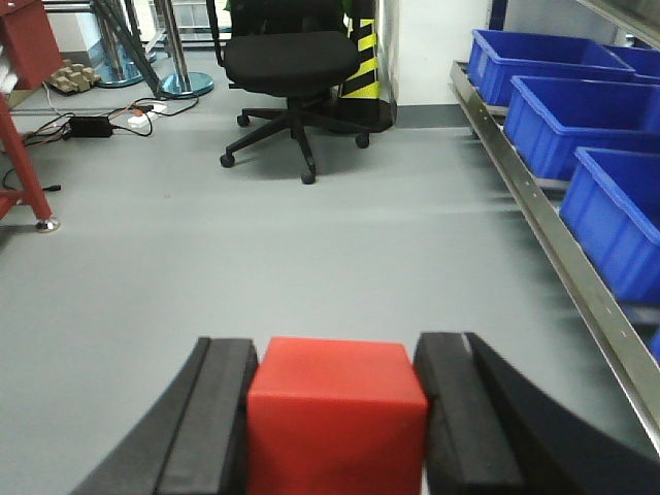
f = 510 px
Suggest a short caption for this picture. Gripper holding a red object
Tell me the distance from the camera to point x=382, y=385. Looks like 0.10 m.
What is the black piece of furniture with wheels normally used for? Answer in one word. Sitting
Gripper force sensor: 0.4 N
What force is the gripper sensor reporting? 0.4 N
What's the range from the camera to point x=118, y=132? It's 2.44 m away.
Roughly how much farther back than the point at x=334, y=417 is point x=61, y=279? By about 1.50 m.
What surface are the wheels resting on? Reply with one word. Floor
